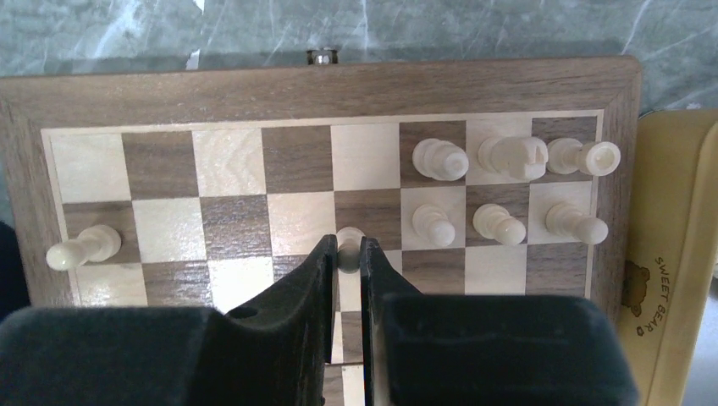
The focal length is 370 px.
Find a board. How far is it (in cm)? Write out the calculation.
Pixel: (220, 192)
Edge pixels: (10, 186), (629, 186)
Apparent span = 629 − 10 = 619 px
Actual span ≈ 28.6 cm
Depth = focal length × actual span / apparent span = 370 × 28.6 / 619 = 17.1 cm
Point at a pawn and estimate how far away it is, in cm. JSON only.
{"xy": [96, 244], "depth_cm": 15.8}
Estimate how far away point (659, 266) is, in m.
0.171
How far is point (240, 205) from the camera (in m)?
0.169
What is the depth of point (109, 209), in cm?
16.6
